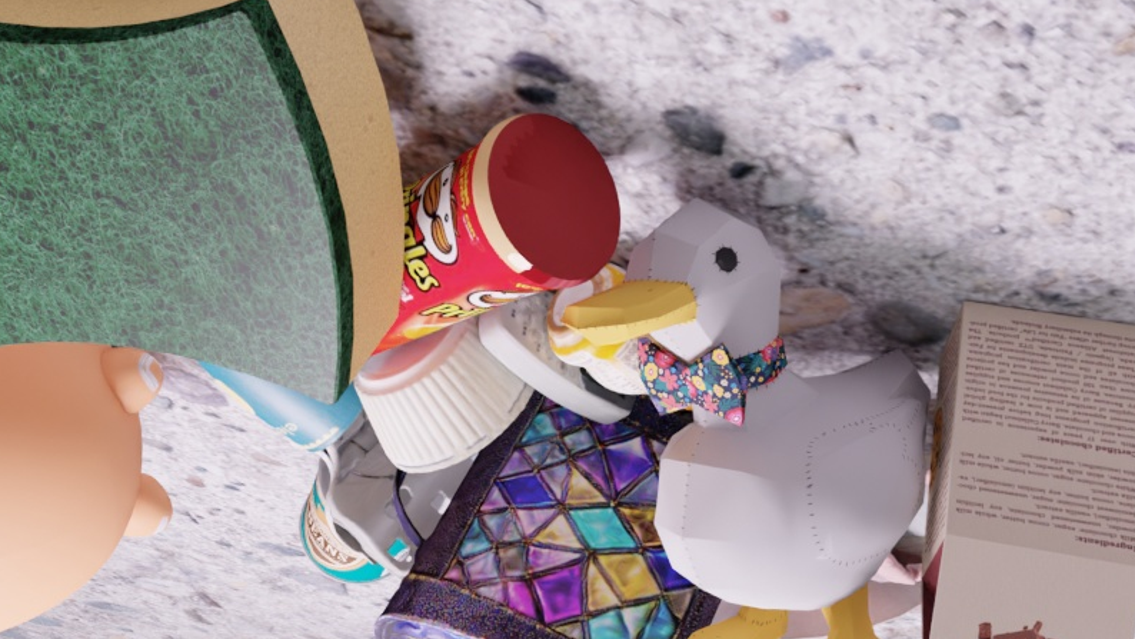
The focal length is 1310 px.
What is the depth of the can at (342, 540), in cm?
104.5
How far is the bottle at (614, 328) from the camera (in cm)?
76.3
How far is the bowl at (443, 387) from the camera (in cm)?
80.9
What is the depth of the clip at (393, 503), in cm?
95.6
